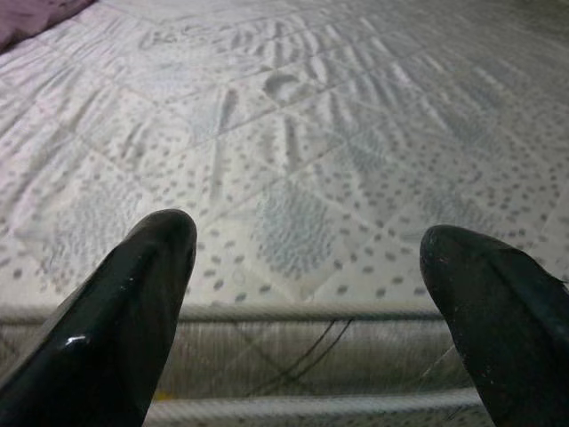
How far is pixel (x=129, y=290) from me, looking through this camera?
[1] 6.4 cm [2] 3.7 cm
1
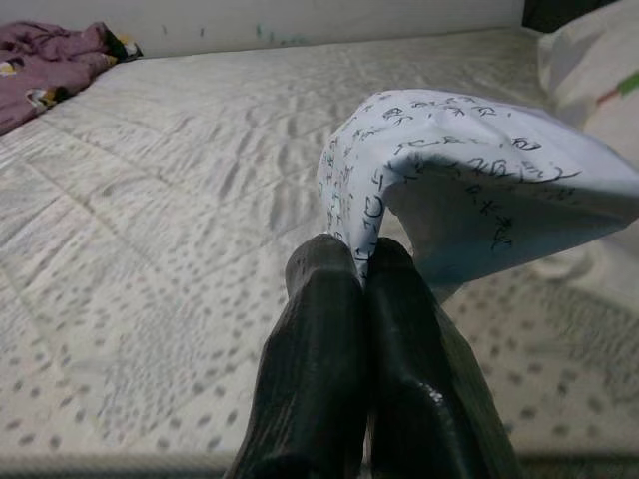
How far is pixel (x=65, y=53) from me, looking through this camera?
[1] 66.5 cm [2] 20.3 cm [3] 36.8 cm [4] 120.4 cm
4
